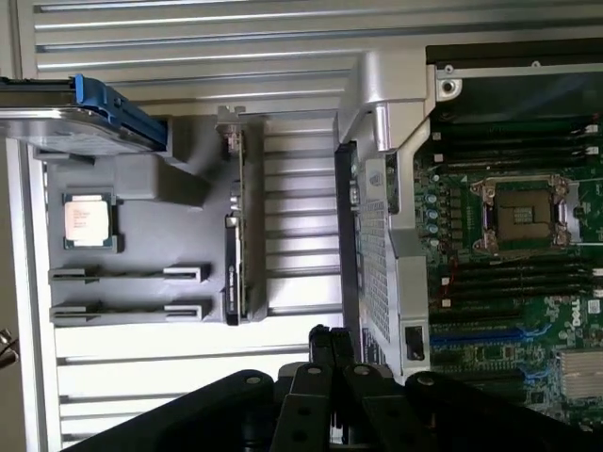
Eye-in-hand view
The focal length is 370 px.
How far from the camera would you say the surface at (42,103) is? 22 cm
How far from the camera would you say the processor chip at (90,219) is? 35 cm
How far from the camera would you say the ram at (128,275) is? 36 cm
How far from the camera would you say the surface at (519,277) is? 36 cm
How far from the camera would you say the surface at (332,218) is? 37 cm
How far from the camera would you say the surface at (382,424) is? 8 cm
